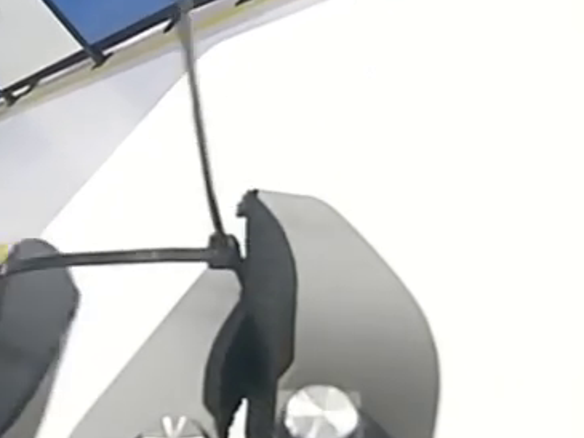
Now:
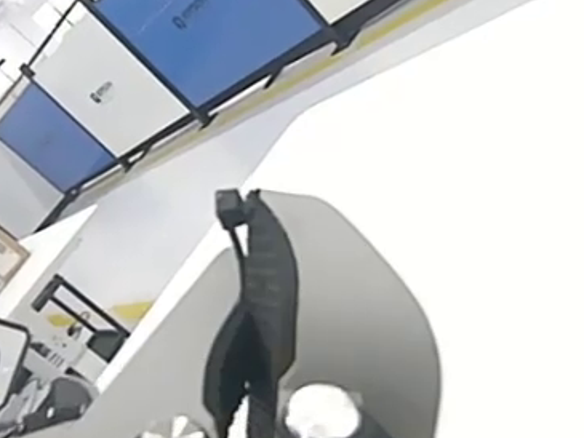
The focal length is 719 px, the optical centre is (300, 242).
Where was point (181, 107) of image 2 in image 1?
[74, 43]
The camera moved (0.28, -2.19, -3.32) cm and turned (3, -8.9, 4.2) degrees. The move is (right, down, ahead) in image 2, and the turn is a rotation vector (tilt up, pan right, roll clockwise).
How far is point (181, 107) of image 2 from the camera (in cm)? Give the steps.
Same point in image 1: (74, 43)
Lens distortion: small
Corrected for the turn = (74, 43) rotated by (-3, 8.9, -4.2) degrees = (182, 102)
Shift in y = 102 − 107 = -5 px, too small to triangulate
Depth by eye ≈ 387.7 cm
